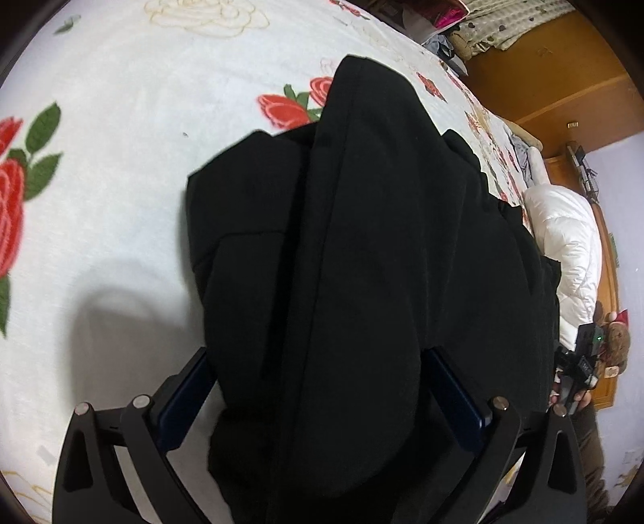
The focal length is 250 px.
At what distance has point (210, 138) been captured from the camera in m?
0.135

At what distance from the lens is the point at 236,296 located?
8.4 centimetres

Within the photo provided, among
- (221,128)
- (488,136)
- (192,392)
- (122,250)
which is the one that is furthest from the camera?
(488,136)

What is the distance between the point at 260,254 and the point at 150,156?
0.349ft

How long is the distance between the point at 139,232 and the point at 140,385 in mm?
79

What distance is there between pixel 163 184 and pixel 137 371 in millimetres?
102

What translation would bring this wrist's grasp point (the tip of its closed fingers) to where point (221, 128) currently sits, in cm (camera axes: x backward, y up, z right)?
(-1.0, 13.8, -6.8)

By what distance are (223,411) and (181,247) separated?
0.088 meters

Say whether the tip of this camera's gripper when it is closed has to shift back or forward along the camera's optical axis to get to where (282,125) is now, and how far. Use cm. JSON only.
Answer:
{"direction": "forward", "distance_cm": 3.9}

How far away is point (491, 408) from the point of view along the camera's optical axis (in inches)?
2.23

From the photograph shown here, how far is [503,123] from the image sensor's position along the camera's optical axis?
79.5 centimetres

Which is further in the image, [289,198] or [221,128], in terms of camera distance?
[221,128]

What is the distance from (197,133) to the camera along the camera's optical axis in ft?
0.427

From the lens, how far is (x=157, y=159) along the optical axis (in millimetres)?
113

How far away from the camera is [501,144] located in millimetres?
706

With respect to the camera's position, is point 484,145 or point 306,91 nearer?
point 306,91

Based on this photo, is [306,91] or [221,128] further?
[306,91]

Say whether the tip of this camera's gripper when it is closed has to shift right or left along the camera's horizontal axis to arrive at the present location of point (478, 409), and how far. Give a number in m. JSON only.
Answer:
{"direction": "right", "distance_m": 0.051}

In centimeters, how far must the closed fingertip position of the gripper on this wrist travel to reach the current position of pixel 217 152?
13.3

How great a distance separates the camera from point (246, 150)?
9.1 centimetres

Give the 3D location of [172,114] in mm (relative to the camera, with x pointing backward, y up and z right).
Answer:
(-120, 111, -100)

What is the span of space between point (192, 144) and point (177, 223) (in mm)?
58

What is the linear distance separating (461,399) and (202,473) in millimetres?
135

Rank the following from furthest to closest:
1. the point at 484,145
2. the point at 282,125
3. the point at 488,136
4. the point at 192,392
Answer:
the point at 488,136, the point at 484,145, the point at 282,125, the point at 192,392

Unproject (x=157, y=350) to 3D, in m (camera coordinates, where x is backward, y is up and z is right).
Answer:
(-0.100, -0.036, -0.080)

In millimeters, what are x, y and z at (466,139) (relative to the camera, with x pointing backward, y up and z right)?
(-412, 304, 328)

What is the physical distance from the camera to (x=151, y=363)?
0.096 metres
